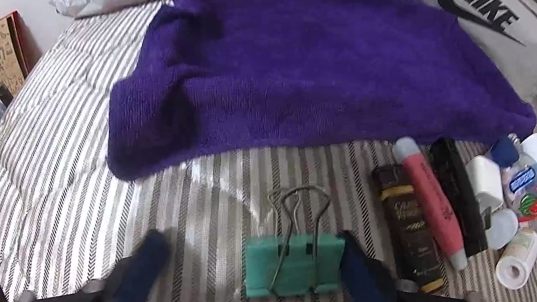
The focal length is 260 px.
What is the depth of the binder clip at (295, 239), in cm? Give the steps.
Actual size ≈ 4.1 cm
Endpoints: (247, 242), (343, 238)
Size in pixels = √((343 - 247)² + (242 - 238)²) = 96 px
Distance = focal length × actual size / size in pixels = 260 × 4.1 / 96 = 11.1 cm
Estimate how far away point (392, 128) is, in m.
0.139
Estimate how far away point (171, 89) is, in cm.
11.3
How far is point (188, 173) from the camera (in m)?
0.138
